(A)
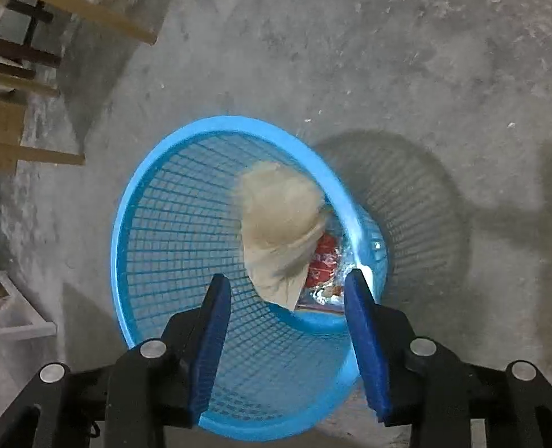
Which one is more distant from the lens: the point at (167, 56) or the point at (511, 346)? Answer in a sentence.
For the point at (167, 56) versus the point at (511, 346), the deeper object is the point at (167, 56).

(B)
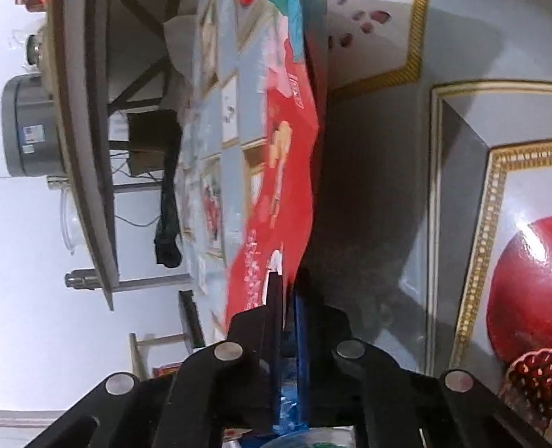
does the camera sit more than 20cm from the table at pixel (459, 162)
No

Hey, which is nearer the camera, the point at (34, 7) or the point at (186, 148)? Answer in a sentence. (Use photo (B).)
When the point at (34, 7) and the point at (186, 148) are compared by distance to the camera, the closer is the point at (186, 148).

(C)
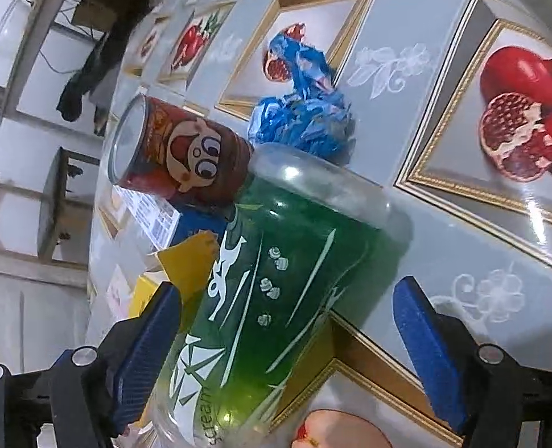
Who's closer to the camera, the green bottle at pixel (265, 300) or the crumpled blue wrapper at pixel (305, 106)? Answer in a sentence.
Depth-wise, of the green bottle at pixel (265, 300) and the crumpled blue wrapper at pixel (305, 106), the nearer is the green bottle.

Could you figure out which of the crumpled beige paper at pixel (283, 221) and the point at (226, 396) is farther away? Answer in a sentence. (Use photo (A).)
Of the crumpled beige paper at pixel (283, 221) and the point at (226, 396), the one sitting further away is the crumpled beige paper at pixel (283, 221).

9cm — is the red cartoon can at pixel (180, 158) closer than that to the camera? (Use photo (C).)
No

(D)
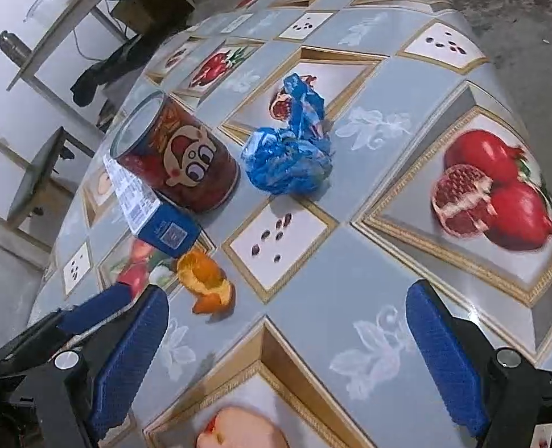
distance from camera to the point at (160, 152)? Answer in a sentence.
Looking through the camera, the point at (160, 152) is about 23.3cm away.

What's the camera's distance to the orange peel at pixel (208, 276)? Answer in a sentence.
Along the camera's viewing axis, the orange peel at pixel (208, 276) is 23.2cm out.

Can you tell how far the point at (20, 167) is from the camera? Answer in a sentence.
From where the picture was taken, the point at (20, 167) is about 134.5cm away.

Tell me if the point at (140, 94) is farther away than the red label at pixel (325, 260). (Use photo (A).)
Yes

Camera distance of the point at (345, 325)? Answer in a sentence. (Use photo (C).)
Looking through the camera, the point at (345, 325) is about 18.2cm away.

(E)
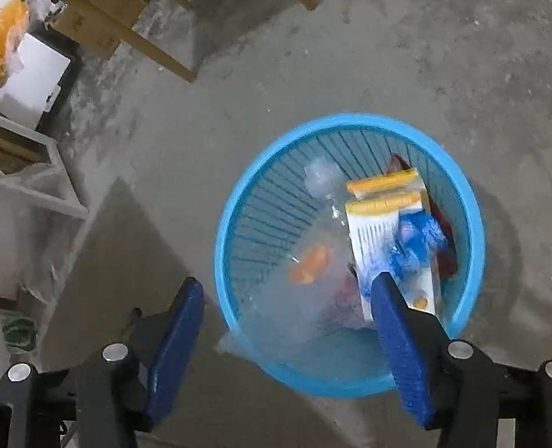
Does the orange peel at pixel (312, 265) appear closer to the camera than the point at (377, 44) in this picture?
Yes

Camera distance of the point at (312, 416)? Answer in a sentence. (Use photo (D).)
The distance between the camera and the point at (312, 416) comes out to 16.0cm.

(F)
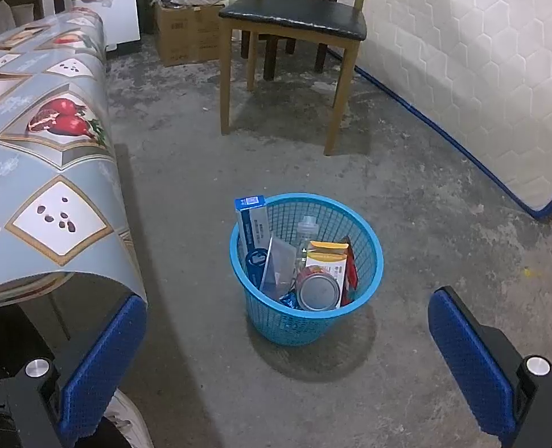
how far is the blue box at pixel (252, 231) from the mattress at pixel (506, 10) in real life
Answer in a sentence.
Going straight from the mattress at pixel (506, 10) to the blue box at pixel (252, 231) covers 113.3cm.

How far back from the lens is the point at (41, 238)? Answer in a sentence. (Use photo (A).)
The depth of the point at (41, 238) is 89.6cm.

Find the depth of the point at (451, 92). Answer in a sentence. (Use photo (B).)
The distance from the camera to the point at (451, 92) is 8.7cm.

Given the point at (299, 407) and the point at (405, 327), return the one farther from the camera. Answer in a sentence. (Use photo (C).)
Of the point at (299, 407) and the point at (405, 327), the one farther from the camera is the point at (299, 407).

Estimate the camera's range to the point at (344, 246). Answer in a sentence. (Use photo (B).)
Seen from the camera, the point at (344, 246) lies at a depth of 14.8cm.

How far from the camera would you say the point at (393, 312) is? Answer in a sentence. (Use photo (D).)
From where the picture was taken, the point at (393, 312) is about 16.3cm away.

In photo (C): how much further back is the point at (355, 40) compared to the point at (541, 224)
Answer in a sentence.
Seen from the camera, the point at (355, 40) lies further off than the point at (541, 224) by about 9.5cm.

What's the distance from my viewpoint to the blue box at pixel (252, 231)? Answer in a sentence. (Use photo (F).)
The blue box at pixel (252, 231) is at a depth of 52.9cm.

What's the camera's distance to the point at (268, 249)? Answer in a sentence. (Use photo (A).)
The point at (268, 249) sits 39.5cm from the camera.

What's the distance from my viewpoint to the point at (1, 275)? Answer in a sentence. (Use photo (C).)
The estimated depth of the point at (1, 275) from the camera is 138.9cm.

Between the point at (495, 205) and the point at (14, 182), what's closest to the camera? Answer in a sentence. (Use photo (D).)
From the camera's viewpoint, the closer of the point at (495, 205) and the point at (14, 182) is the point at (495, 205).

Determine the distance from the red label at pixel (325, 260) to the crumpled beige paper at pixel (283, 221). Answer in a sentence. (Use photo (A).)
The Euclidean distance from the red label at pixel (325, 260) to the crumpled beige paper at pixel (283, 221) measures 7.1cm.

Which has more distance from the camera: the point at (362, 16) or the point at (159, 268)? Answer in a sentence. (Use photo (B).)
Of the point at (159, 268) and the point at (362, 16), the more remote from the camera is the point at (159, 268).

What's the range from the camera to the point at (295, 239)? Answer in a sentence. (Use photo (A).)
Relative to the camera, the point at (295, 239) sits at a depth of 37.5cm.

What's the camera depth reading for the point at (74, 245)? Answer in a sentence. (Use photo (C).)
The distance from the camera to the point at (74, 245) is 133.5cm.

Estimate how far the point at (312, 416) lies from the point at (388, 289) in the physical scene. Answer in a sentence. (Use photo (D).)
Between the point at (388, 289) and the point at (312, 416), the distance is 7.7cm.

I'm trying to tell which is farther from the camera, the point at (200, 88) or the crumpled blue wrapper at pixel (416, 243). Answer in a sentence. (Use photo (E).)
Between the point at (200, 88) and the crumpled blue wrapper at pixel (416, 243), the object deeper in the scene is the point at (200, 88).

